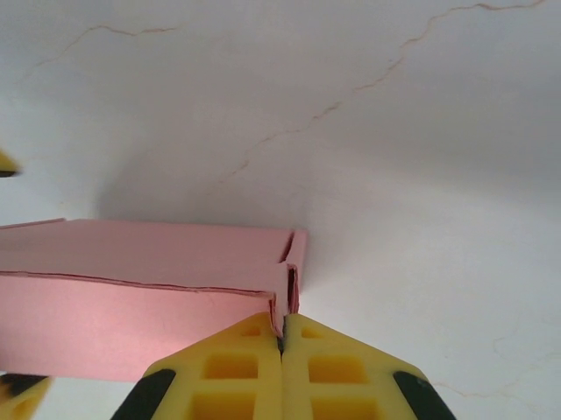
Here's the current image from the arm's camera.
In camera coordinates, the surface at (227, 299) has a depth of 99 millimetres.
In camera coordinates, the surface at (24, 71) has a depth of 262 millimetres.
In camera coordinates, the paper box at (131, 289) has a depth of 101 millimetres.
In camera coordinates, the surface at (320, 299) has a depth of 205 millimetres.
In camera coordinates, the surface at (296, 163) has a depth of 211 millimetres.
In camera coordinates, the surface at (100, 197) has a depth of 243 millimetres.
